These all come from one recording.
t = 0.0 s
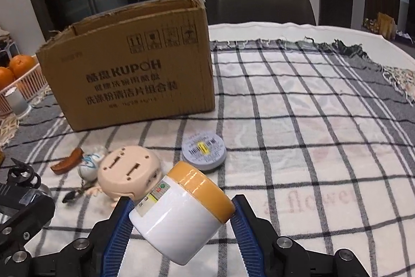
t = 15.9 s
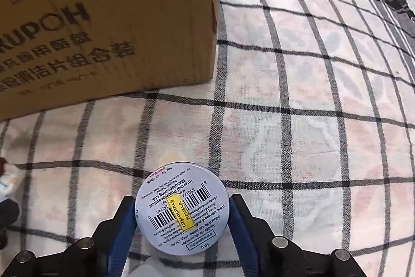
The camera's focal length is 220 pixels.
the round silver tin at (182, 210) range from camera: 4.1 inches.
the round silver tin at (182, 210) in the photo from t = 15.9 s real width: 1.8 inches.
